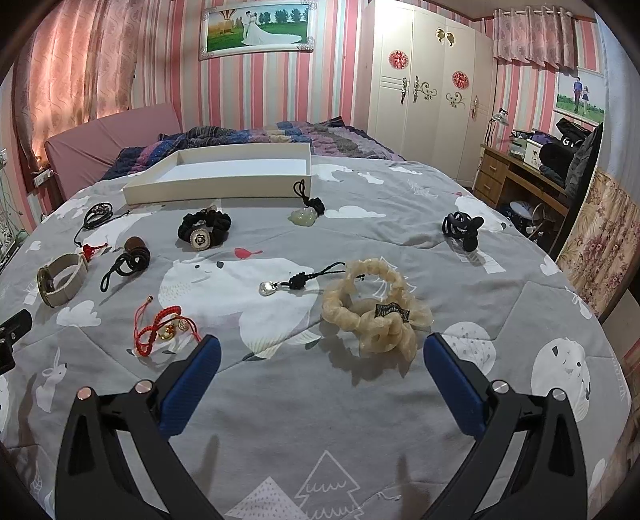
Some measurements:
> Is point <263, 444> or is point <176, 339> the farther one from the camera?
point <176, 339>
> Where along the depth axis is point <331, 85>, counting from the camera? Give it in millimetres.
2345
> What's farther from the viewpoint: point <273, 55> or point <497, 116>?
point <273, 55>
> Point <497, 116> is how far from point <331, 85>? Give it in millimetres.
1878
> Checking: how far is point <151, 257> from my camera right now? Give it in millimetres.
224
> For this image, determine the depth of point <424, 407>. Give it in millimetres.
127
